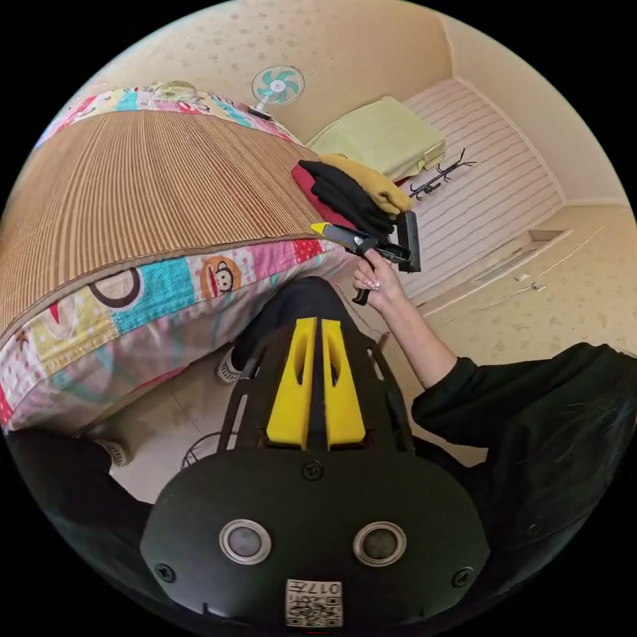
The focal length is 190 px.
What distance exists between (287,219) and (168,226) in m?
0.354

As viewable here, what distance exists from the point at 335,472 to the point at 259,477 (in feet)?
0.076

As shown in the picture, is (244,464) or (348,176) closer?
(244,464)

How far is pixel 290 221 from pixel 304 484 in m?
0.609

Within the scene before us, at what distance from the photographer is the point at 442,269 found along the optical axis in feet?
7.918

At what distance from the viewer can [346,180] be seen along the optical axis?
58.6 cm

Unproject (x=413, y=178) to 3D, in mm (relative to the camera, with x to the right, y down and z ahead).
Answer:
(1310, -2085, 1971)

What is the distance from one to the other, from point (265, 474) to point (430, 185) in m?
3.111

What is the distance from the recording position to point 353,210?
66.2 centimetres

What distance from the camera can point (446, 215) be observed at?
2039mm

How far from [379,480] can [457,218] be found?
3132 mm

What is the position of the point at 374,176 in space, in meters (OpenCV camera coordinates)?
(0.209, -0.578, 0.573)

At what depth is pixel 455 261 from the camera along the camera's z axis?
2.253m

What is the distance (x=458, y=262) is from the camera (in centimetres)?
224.1

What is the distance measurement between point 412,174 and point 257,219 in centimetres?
270.8

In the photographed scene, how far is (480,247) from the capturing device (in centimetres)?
194.3

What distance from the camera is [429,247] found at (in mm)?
2382

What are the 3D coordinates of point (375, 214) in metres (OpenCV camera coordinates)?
(0.237, -0.482, 0.714)

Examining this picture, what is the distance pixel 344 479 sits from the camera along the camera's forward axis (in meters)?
0.044

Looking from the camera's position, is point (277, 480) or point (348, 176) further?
point (348, 176)
